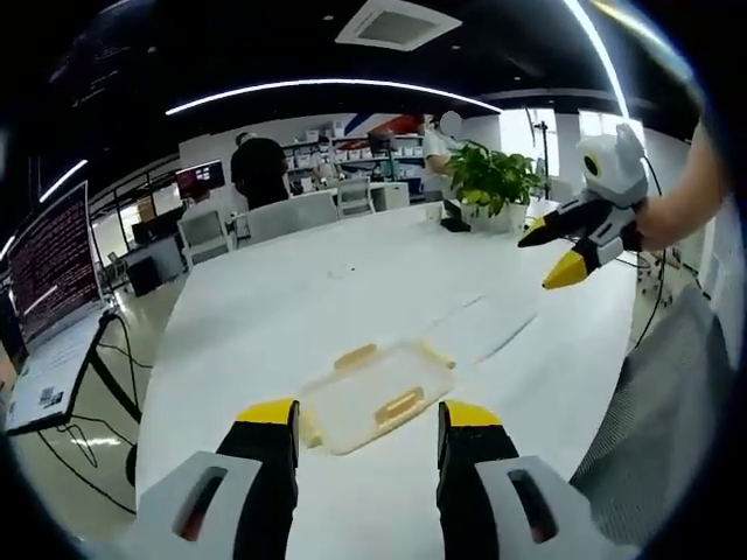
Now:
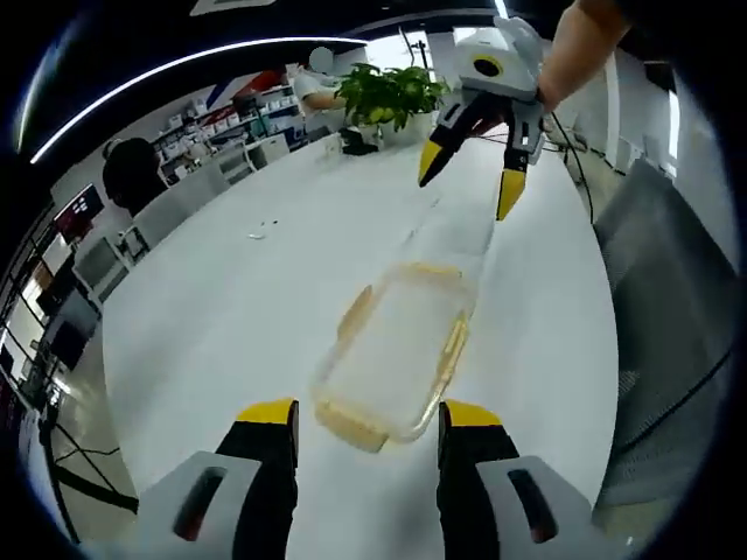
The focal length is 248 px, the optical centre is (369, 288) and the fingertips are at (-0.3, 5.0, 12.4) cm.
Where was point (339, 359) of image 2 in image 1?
[327, 384]
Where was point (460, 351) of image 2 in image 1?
[410, 417]
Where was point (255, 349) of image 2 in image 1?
[284, 352]
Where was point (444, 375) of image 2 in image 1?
[382, 425]
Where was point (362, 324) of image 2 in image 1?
[358, 369]
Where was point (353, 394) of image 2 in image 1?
[319, 409]
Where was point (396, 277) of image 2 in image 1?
[409, 347]
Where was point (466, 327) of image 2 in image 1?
[423, 401]
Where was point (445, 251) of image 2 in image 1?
[455, 343]
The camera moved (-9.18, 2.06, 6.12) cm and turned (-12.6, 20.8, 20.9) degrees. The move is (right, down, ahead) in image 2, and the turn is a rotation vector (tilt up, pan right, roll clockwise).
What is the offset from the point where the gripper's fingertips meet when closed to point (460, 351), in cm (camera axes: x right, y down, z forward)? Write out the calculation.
Match in image 1: (410, 417)
Lens distortion: large, but it has little effect on this depth
With the camera's turn undone = (410, 417) rotated by (12.6, -20.8, -20.9) degrees = (351, 348)
Disparity in x = 351 - 460 = -109 px
Pixels from centre = 351 - 369 = -18 px
Depth = (focal length * move right - pixels from centre * move ahead) / disparity = (248 * (-9.18) - (-18) * 6.12) / (-109) = (-2276.64 - (-110.16)) / (-109) = -2166.48 / (-109) = 19.9 cm
Right of the camera ≈ 7.9 cm
Down from the camera ≈ 5.5 cm
Offset = (right, down, depth) - fingertips = (7.9, 5.5, 19.9) - (-0.3, 5.0, 12.4) = (8.2, 0.5, 7.5) cm
Between the fingers? no
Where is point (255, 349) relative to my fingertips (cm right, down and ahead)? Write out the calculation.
Match in image 1: (284, 352)
Lens distortion: too large to triangulate
Depth ≈ 25.6 cm
Right of the camera ≈ -13.1 cm
Down from the camera ≈ 7.0 cm
Offset = (right, down, depth) - fingertips = (-13.1, 7.0, 25.6) - (-0.3, 5.0, 12.4) = (-12.8, 2.0, 13.2) cm
Between the fingers? no
